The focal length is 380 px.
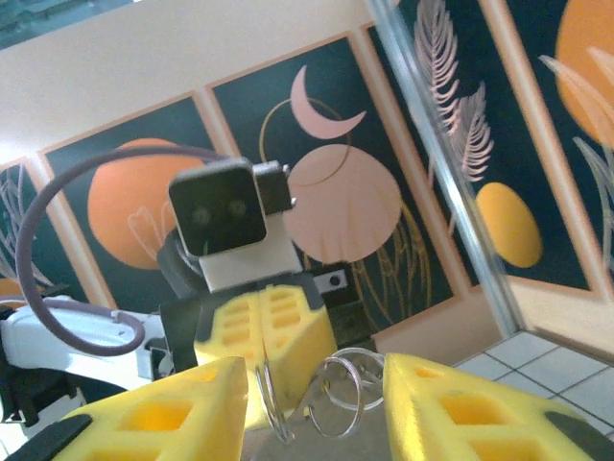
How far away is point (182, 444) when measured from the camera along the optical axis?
5.7cm

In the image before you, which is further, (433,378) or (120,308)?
(120,308)

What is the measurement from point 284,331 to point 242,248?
0.072m

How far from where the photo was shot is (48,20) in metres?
2.316

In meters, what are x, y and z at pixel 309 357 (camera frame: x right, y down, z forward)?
(0.001, 0.041, 0.127)

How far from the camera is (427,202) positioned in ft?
2.718

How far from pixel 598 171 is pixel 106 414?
0.617 m

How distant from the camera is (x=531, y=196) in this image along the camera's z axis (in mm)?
638

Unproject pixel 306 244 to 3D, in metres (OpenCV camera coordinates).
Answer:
(0.000, 0.021, 0.804)

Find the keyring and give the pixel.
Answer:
[338,394]

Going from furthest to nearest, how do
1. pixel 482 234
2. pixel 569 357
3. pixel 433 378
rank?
pixel 482 234
pixel 569 357
pixel 433 378

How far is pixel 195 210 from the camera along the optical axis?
0.596ft

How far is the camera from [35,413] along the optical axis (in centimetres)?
39.2

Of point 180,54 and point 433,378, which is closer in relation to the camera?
point 433,378

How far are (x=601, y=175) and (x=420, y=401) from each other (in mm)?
578

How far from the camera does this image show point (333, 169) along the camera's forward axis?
80.6 cm

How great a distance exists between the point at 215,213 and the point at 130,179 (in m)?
0.654

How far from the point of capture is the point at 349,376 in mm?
142
